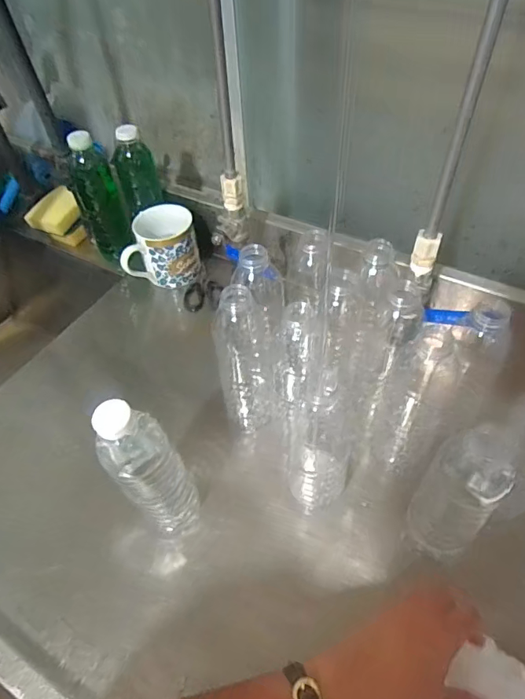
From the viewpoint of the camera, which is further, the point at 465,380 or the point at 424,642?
the point at 465,380

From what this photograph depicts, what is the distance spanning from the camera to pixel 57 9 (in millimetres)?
838

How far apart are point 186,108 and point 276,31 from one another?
0.801ft

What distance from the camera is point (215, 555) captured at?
1.682ft

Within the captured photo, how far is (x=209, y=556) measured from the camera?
1.685ft

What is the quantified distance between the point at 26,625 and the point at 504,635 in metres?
0.46

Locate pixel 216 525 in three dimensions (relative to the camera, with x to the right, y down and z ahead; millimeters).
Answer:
(-51, 195, 530)

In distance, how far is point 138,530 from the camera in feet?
1.75

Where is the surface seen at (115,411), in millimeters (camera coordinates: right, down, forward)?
(-116, 49, 379)

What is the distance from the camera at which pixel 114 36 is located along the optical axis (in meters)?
0.79

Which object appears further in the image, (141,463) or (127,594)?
(127,594)

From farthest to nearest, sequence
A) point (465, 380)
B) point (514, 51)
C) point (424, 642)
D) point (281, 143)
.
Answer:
point (281, 143), point (514, 51), point (465, 380), point (424, 642)

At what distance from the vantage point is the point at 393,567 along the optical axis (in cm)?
48.8

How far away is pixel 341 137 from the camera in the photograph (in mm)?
697

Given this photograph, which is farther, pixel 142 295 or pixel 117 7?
pixel 142 295

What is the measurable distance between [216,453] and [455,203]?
0.45m

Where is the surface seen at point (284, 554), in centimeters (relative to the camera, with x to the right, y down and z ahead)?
(2.3, 21.7, 50.8)

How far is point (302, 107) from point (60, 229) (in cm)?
44.7

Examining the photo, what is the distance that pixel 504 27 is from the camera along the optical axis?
0.53 meters

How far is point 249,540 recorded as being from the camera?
520 mm

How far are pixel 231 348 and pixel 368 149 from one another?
0.39m

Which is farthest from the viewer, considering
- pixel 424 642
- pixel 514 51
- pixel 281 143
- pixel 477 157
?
pixel 281 143

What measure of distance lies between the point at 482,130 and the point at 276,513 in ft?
1.70
